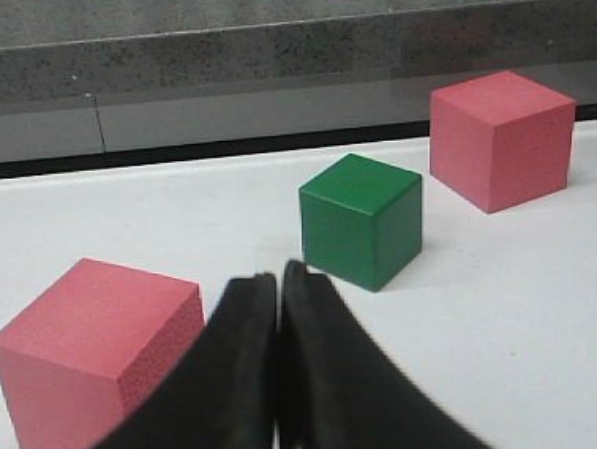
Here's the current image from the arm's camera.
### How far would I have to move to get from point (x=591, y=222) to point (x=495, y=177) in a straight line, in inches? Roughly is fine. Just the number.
2

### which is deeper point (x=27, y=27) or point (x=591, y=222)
point (x=27, y=27)

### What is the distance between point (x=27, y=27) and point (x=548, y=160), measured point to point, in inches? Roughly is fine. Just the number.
14

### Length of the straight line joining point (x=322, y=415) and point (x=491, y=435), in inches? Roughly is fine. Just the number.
11

